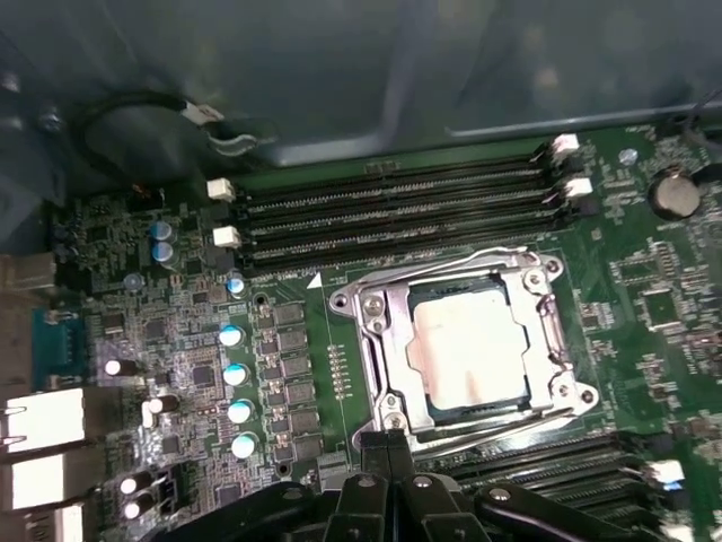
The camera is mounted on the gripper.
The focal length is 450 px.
Estimate depth: the motherboard located at [170, 340]. Reply in plain English.
The camera is 178 mm from the motherboard located at [170, 340].
What distance is the spot at pixel [566, 264] from the camera at? Reply in plain English.
Approximately 197 mm.
The spot at pixel [67, 190] — depth? Reply in plain English.
It's 180 mm away.
What's the distance to the spot at pixel [188, 492] from the camera position? Reply in plain English.
Estimated at 166 mm.
From where this photo was taken, how far away is the spot at pixel [332, 227]? Reply in plain English.
That's 190 mm.
What's the range from the camera to the spot at pixel [56, 116]? Reply in plain English.
It's 138 mm away.
